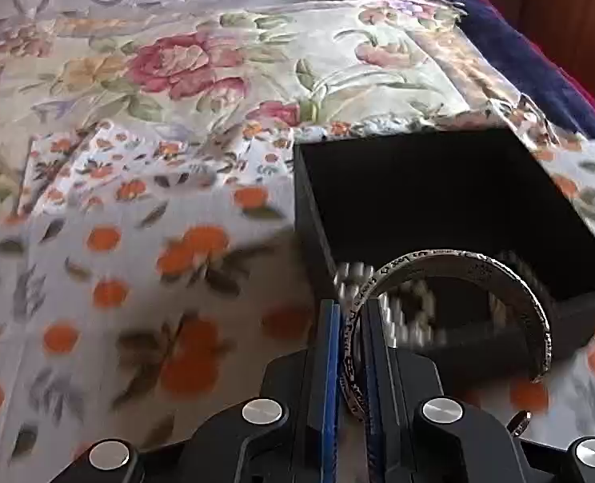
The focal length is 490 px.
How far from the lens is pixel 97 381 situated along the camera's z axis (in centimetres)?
21.7

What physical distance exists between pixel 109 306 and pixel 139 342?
3.0 cm

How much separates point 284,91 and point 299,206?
0.723m

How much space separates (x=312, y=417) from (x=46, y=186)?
747mm

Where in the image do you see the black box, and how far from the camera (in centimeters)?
(480,201), 28.4 centimeters

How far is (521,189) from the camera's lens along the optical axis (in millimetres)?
254

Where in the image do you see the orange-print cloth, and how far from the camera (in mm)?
(72,329), 236 mm

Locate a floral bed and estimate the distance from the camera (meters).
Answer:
(208, 73), 0.972 meters

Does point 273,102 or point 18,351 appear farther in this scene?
point 273,102

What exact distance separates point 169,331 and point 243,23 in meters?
1.083

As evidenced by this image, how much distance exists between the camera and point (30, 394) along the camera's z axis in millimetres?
209

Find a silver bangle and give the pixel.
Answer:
(512, 281)

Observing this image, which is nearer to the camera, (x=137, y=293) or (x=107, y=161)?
(x=137, y=293)

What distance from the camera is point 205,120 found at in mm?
856

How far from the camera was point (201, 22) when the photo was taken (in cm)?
115.9

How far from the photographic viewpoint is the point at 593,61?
54.22 inches

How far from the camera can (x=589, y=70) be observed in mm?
1407

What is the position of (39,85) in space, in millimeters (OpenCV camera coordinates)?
(-565, -316, 919)

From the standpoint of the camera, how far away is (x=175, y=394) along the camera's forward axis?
0.214 meters

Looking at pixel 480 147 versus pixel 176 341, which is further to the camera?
pixel 480 147

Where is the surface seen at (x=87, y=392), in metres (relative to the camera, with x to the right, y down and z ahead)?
(-0.100, 0.073, 0.212)
